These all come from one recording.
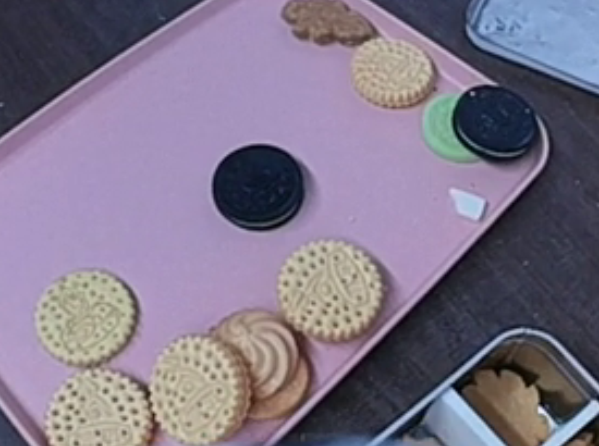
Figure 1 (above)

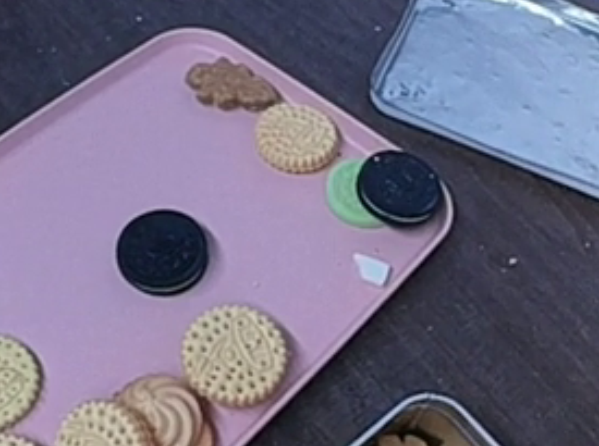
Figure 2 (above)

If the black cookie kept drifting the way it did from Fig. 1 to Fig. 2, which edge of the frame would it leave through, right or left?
left

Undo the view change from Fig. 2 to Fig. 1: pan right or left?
right

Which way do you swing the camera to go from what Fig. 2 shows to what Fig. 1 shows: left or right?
left

